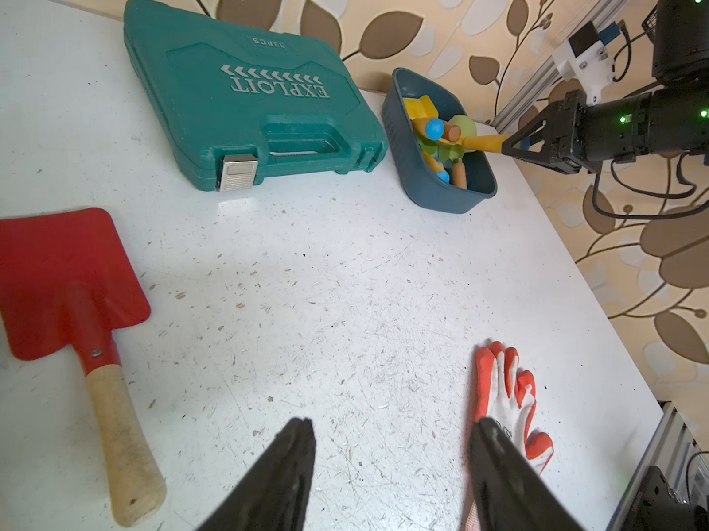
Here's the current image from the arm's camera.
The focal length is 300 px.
The red shovel seen at (61, 273) lies roughly 26.2cm from the fingertips.
From the end effector fingertips to the handle seen at (138, 487) it is 16.2cm.
